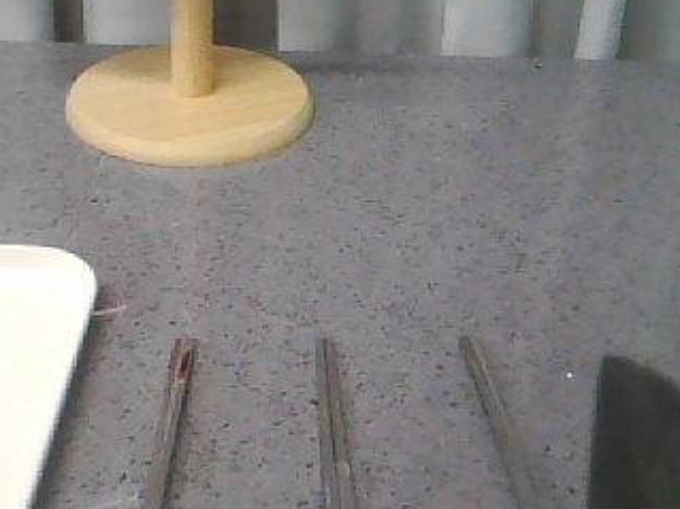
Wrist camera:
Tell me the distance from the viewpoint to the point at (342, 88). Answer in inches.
approximately 26.2 inches
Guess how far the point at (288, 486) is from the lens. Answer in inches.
approximately 15.1 inches
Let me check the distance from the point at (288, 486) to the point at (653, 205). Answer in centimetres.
approximately 28.0 centimetres
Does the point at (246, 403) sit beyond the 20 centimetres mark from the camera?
yes
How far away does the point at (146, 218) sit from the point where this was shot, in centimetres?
approximately 52.5 centimetres
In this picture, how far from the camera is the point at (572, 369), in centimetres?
approximately 45.0 centimetres
